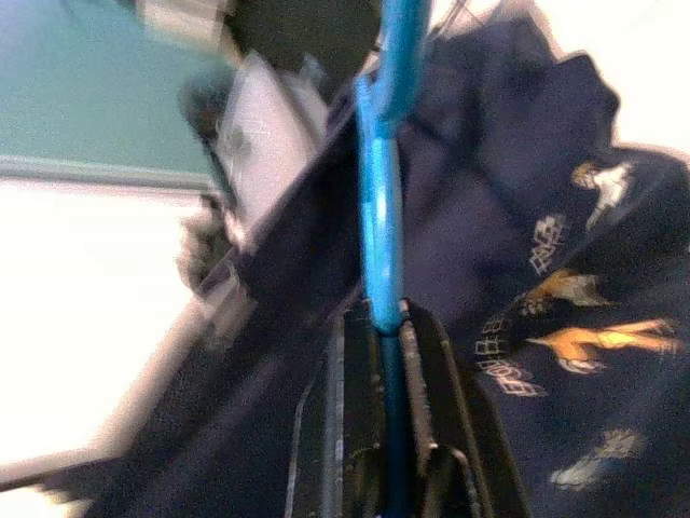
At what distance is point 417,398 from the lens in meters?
0.07

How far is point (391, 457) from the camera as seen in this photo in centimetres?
7.3

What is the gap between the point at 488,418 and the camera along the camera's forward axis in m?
0.07

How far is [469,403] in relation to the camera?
7.2cm

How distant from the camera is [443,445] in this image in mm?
65

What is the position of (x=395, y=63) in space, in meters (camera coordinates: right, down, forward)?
(0.009, -0.034, 0.078)

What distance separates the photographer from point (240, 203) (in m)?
1.06

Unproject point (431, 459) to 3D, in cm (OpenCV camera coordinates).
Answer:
(1.3, 3.1, 6.5)

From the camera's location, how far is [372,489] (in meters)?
0.06

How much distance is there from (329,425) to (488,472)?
0.02 m

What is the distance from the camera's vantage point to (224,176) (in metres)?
1.16

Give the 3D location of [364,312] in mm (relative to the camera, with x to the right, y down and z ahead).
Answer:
(4, 12, 89)

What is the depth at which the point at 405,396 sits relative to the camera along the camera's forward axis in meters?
0.08
